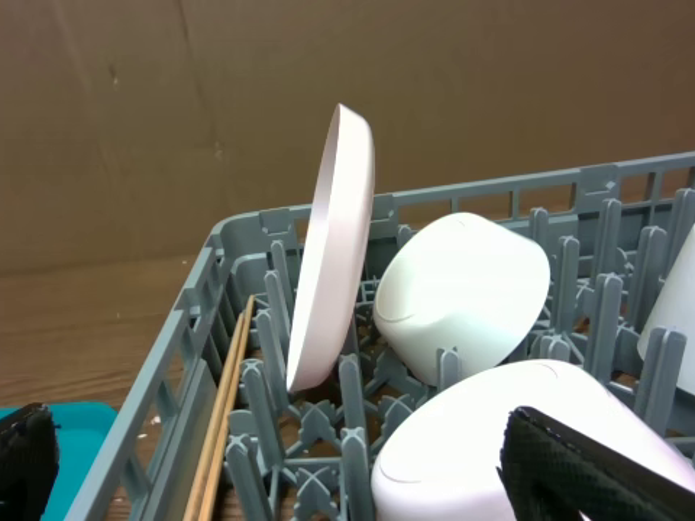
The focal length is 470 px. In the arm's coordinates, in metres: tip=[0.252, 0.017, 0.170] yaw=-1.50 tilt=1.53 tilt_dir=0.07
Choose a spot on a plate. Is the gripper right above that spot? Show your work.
Plate: pixel (335, 248)
Spot straight below the gripper: below the image
Offset right in the image: about 0.022 m
Offset up in the image: about 0.129 m
Image right, in the arm's axes = (cos(yaw), sin(yaw)) = (cos(-1.50), sin(-1.50)) = (0.071, -0.997)
Image up, in the arm's axes = (-sin(yaw), cos(yaw)) = (0.997, 0.071)
Move = offset right * image right + offset up * image up = 0.022 * (0.071, -0.997) + 0.129 * (0.997, 0.071) = (0.130, -0.013) m
New position = tip + move = (0.252, 0.017) + (0.130, -0.013) = (0.382, 0.004) m
Distance to move = sqrt(0.130^2 + (-0.013)^2) = 0.131 m
Lined up (within 0.02 m)? 0.131 >= 0.02, so no
